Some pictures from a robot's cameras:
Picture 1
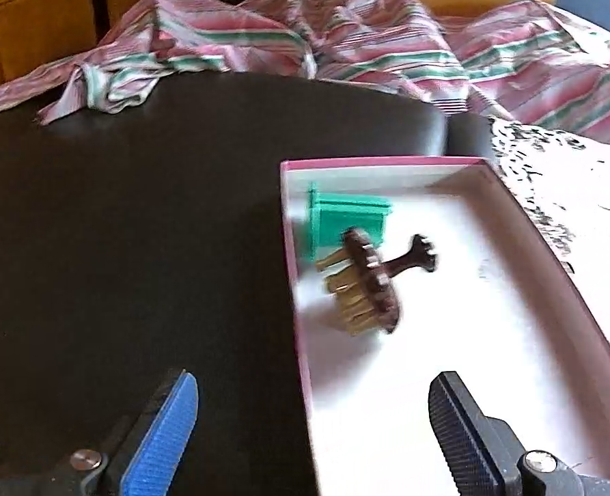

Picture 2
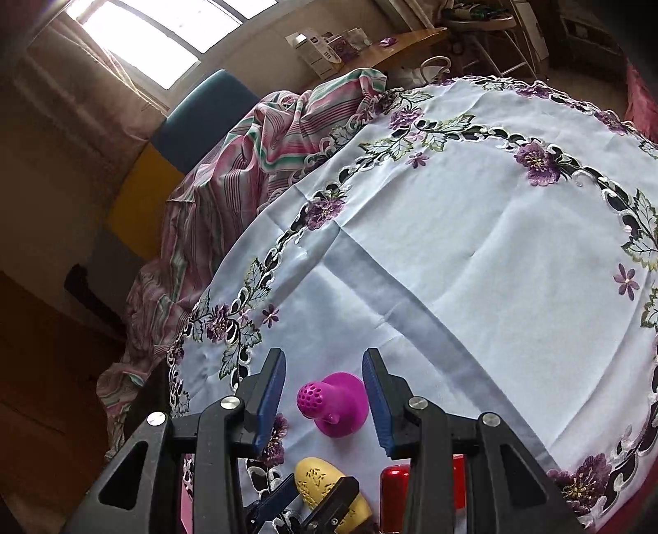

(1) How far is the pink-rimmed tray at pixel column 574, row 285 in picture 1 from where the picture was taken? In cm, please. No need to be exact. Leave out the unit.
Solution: 25
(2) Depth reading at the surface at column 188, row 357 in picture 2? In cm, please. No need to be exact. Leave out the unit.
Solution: 39
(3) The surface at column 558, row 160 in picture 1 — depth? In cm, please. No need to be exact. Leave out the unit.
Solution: 44
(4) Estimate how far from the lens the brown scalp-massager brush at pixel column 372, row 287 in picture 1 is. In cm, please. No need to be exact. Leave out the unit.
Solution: 22
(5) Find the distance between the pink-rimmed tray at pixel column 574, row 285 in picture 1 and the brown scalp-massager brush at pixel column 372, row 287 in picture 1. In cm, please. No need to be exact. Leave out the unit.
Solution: 15
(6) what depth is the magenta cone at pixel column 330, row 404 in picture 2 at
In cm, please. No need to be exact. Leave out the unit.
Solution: 17
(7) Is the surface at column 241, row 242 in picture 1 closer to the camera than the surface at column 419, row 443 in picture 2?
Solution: Nope.
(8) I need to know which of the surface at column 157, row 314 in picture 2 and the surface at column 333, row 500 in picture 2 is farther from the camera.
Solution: surface at column 157, row 314 in picture 2
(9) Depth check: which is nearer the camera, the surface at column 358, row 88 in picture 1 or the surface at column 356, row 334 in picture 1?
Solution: surface at column 356, row 334 in picture 1
